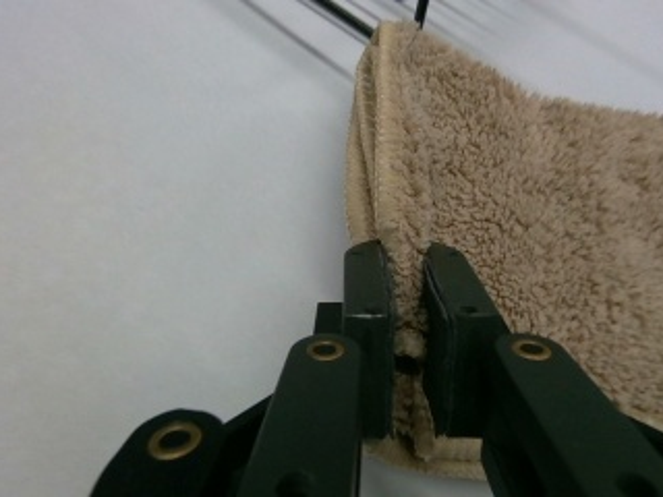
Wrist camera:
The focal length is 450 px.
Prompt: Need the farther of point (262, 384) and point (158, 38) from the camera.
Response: point (158, 38)

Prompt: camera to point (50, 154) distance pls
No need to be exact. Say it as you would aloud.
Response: six inches

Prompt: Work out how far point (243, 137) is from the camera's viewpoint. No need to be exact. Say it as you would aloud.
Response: seven inches

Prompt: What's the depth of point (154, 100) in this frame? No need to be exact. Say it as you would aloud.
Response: seven inches

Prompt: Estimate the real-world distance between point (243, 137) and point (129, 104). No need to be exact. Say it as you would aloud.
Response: two inches

